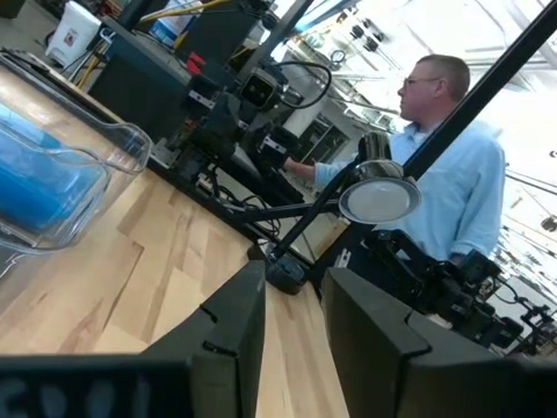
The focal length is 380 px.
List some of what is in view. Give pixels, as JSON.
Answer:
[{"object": "light shirt", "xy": [448, 155]}]

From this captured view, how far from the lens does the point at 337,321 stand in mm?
91

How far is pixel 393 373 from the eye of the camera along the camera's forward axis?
2.48 inches

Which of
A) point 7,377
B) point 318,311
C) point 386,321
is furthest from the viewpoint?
point 318,311

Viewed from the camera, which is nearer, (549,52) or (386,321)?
(386,321)

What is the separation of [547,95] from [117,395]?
4193mm

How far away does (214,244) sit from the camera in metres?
0.54

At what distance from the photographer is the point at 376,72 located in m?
3.86

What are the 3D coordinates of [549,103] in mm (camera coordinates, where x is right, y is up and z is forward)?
(2367, 919, 3371)

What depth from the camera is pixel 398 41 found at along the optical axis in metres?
3.82

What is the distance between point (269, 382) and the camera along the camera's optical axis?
1.242 ft

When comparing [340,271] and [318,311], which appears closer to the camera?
[340,271]

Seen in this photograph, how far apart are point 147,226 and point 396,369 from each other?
42.2 centimetres

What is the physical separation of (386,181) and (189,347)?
24.73 inches

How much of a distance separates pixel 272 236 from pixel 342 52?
3526 millimetres

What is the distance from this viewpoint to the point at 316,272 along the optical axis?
2.442 feet

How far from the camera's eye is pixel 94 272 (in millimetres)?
324

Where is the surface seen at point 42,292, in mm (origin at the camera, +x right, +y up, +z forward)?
(-176, -62, 269)
